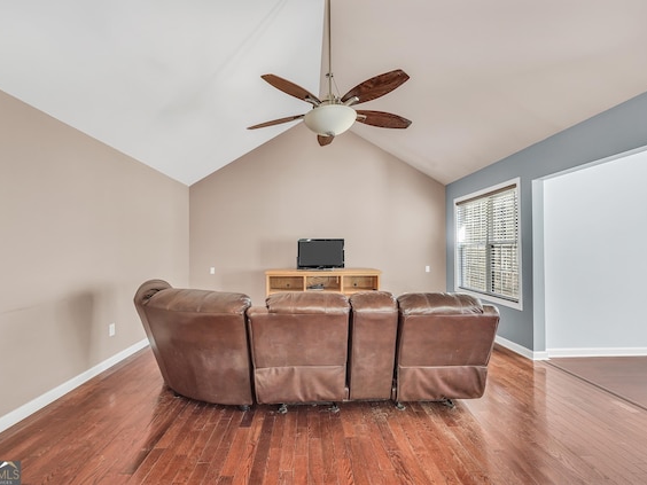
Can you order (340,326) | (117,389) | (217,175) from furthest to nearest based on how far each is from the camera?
(217,175) → (117,389) → (340,326)

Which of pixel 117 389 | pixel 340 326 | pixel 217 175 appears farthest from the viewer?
pixel 217 175

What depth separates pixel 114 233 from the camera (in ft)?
11.3

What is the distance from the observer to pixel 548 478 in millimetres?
1786

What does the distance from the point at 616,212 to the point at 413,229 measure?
107 inches

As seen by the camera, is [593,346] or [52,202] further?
[593,346]

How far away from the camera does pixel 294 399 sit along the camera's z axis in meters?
2.36

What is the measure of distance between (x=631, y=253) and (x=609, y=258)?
0.25 m

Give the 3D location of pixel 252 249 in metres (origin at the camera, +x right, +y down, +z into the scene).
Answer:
(-1.23, 0.12, 5.72)

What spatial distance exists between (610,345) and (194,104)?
5385mm

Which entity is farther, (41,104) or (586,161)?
(586,161)

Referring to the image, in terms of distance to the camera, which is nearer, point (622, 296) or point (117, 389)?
point (117, 389)

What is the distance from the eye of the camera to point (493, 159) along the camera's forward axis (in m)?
4.52

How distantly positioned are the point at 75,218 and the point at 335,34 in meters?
3.05

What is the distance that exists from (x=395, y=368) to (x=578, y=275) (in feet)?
9.20

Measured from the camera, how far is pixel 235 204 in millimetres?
5733

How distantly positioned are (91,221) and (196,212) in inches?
103

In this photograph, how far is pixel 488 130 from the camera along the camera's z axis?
399 cm

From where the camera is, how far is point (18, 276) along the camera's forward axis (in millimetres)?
2303

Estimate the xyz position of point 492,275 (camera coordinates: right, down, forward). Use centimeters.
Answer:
(236, 47, 471)

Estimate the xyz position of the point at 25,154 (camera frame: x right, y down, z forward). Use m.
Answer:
(-2.17, -0.64, 2.37)

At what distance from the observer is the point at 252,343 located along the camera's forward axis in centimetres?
227

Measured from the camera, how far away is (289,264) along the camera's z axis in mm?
5725
